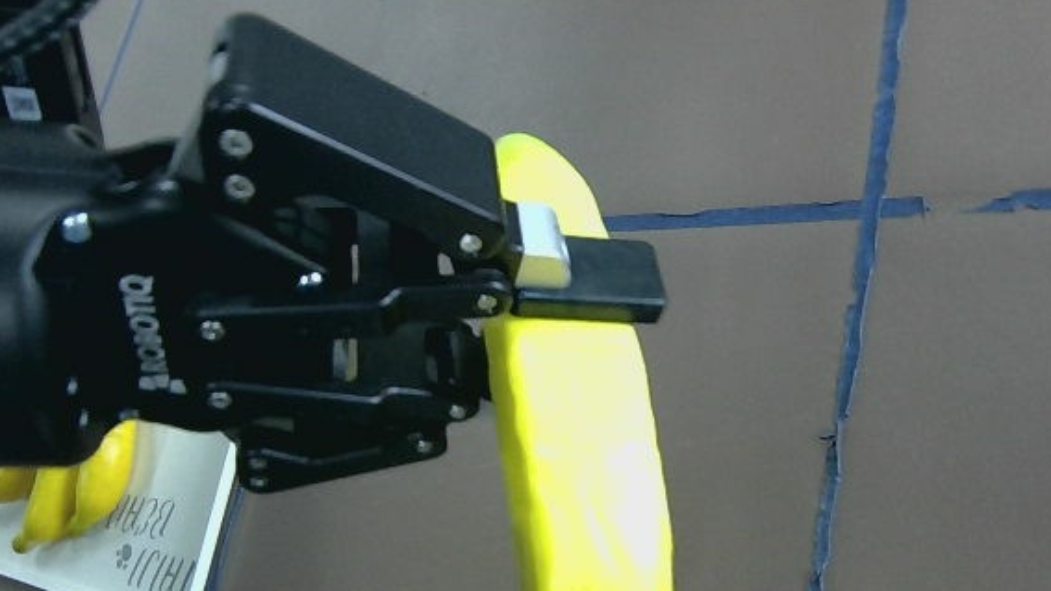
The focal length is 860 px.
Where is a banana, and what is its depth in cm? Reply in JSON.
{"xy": [582, 469], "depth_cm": 20.6}
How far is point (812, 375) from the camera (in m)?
0.40
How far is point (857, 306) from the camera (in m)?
0.40
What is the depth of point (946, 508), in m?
0.35
